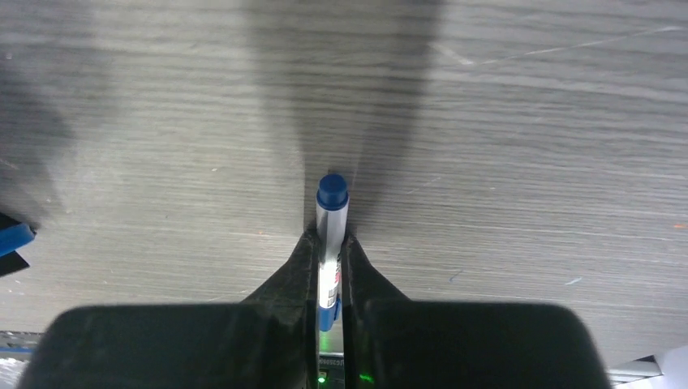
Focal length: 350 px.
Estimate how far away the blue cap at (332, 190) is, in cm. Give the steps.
Real size: about 1.2 cm
Endpoints: (332, 173), (332, 210)
Size in the image = 210 - 173 = 37 px
Distance = focal length * real size / size in the image = 350 * 1.2 / 37 = 11.4 cm
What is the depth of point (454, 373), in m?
0.031
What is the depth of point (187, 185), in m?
0.124
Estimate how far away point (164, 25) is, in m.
0.077
